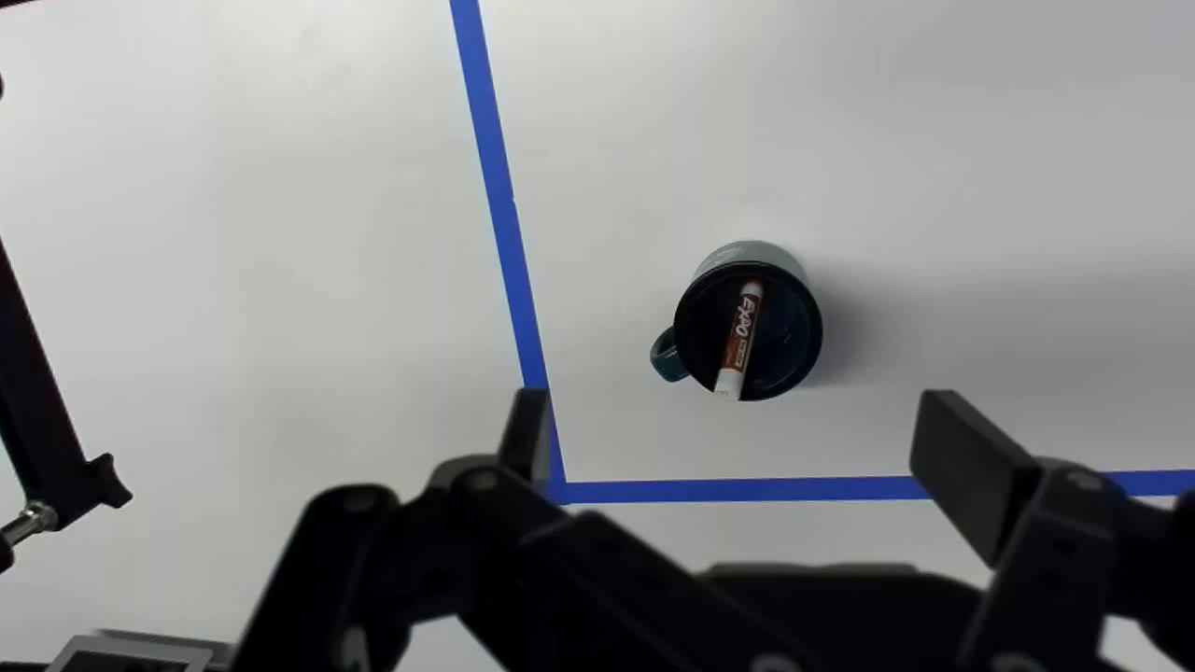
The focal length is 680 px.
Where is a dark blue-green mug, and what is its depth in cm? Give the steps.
Location: (691, 343)
Opposite edges: (685, 291), (813, 366)
Span in pixels = √((813 − 685)² + (366 − 291)²) = 148 px
True span ≈ 10.3 cm
Distance from the camera = focal length × true span / span in pixels = 680 × 10.3 / 148 = 47.3 cm
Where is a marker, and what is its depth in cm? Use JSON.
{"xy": [728, 385], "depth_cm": 47.7}
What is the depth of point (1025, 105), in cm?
47.2
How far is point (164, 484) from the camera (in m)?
0.78
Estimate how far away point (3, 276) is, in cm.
39.1
